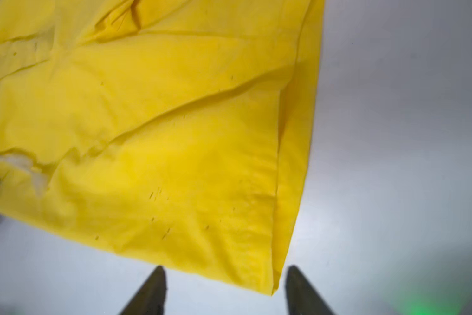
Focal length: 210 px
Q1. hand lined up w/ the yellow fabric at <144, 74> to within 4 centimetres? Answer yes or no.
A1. no

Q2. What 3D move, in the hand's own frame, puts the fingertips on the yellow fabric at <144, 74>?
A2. left by 8.3 centimetres; up by 5.7 centimetres; forward by 17.3 centimetres

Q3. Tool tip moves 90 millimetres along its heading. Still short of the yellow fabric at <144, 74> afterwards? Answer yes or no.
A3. yes

